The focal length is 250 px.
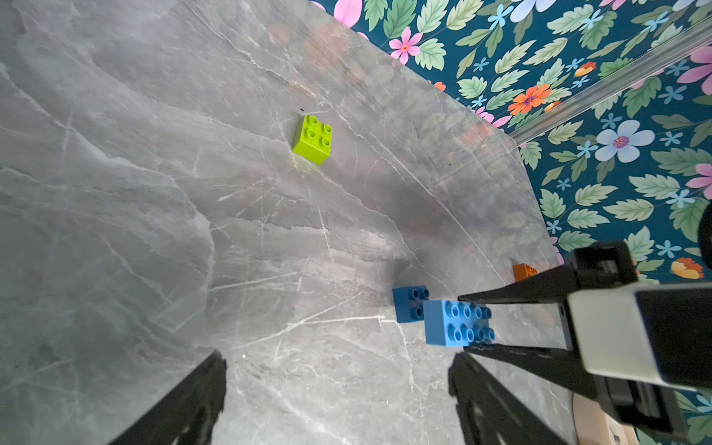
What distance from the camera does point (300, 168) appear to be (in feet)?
0.789

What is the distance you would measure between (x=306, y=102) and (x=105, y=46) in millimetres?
161

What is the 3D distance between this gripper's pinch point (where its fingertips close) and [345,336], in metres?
0.122

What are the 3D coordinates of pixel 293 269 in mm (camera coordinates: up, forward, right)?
(-35, 204, -41)

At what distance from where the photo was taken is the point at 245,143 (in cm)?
21.6

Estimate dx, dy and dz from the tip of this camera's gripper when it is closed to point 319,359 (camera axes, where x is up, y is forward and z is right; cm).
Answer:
(-4.8, 9.7, -1.9)

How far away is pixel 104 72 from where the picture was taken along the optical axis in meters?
0.172

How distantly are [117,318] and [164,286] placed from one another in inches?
0.99

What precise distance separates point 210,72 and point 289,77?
82mm

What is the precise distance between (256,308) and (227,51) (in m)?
0.223

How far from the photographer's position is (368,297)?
23.8cm

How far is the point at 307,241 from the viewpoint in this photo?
0.720 ft

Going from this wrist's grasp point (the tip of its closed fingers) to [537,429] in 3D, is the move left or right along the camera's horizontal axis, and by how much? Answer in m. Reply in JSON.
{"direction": "right", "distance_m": 0.051}

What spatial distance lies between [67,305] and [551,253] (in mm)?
766

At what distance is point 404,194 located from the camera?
32.3cm

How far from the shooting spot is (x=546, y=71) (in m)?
0.529

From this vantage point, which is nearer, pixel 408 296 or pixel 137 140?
pixel 137 140

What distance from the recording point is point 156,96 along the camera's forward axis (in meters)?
0.186

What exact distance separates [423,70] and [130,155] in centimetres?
49.7

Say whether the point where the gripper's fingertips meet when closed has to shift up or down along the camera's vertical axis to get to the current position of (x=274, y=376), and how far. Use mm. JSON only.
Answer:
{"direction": "down", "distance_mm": 48}

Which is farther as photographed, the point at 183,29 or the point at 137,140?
the point at 183,29

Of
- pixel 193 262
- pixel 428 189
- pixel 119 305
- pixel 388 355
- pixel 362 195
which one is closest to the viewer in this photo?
pixel 119 305

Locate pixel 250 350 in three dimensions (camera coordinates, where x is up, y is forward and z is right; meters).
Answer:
(-0.080, 0.168, -0.063)

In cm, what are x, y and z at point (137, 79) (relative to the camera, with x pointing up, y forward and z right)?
(10.0, 18.3, -15.2)

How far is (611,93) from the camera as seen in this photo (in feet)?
1.888

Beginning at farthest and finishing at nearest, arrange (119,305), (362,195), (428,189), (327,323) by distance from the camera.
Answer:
(428,189) → (362,195) → (327,323) → (119,305)

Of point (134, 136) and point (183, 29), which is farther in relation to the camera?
point (183, 29)
